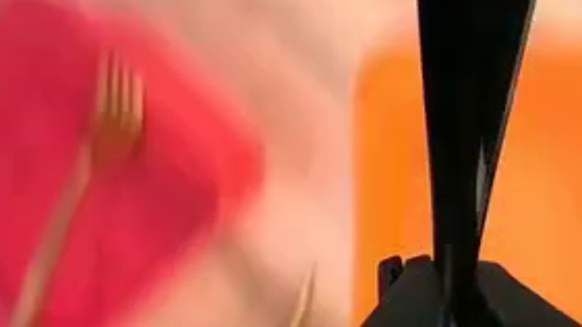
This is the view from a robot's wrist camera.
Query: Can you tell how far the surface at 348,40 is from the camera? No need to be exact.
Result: ~30cm.
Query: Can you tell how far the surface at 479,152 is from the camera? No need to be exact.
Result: ~9cm.
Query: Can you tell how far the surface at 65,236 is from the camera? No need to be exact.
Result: ~37cm.
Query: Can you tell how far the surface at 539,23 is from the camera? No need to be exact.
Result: ~27cm.
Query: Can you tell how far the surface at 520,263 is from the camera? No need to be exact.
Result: ~29cm.
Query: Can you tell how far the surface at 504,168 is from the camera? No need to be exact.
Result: ~29cm.
